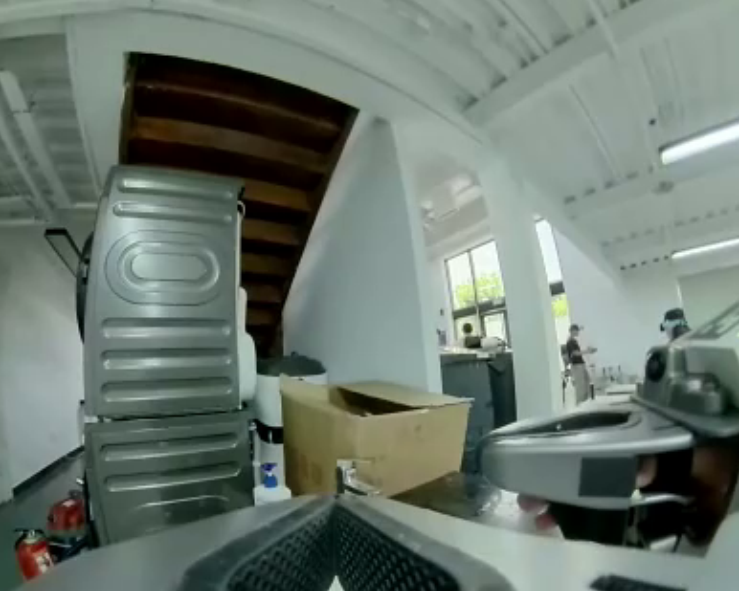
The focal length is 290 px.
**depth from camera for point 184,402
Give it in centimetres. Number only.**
68.5

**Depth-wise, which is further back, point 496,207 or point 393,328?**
point 496,207

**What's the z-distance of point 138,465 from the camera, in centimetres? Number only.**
54.9

